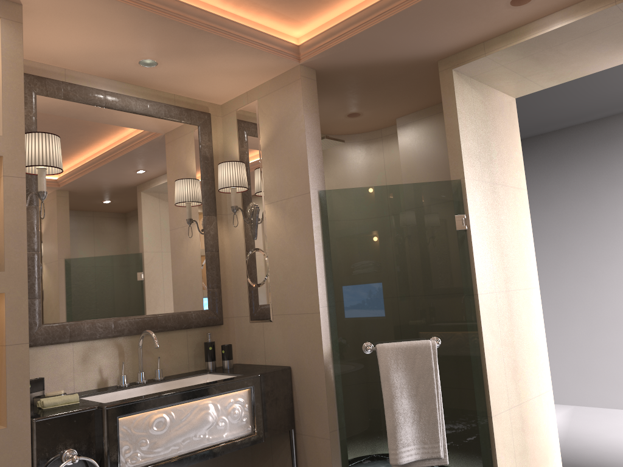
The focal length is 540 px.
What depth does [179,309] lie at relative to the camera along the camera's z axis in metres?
3.05

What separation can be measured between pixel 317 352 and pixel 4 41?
1984mm

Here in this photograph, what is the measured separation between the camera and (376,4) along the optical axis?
254 cm

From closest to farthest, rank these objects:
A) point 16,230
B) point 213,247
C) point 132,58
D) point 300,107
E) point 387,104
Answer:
1. point 16,230
2. point 132,58
3. point 300,107
4. point 213,247
5. point 387,104

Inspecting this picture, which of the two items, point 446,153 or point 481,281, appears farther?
point 446,153

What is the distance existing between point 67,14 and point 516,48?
2.17 m

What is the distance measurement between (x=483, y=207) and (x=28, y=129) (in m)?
2.40

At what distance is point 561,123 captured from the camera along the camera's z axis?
5084mm

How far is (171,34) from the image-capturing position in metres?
2.53

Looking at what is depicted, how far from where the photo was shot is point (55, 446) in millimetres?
2059

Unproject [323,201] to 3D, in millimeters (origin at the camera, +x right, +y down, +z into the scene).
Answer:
(136, -347, 5867)

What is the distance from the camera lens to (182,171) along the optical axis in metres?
3.19

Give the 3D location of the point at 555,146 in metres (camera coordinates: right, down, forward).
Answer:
(2.39, -0.86, 5.30)

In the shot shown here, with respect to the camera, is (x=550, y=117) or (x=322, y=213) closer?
(x=550, y=117)

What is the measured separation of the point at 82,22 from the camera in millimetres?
2364

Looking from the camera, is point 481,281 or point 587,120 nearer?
point 481,281

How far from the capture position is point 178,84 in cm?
312

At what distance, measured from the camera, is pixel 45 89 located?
267 centimetres

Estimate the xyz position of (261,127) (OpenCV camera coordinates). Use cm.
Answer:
(-30, -63, 319)

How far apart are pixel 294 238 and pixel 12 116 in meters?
1.46

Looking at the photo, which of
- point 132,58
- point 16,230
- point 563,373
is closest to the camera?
point 16,230

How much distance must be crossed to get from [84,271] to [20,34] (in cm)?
112

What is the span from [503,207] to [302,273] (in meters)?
1.29
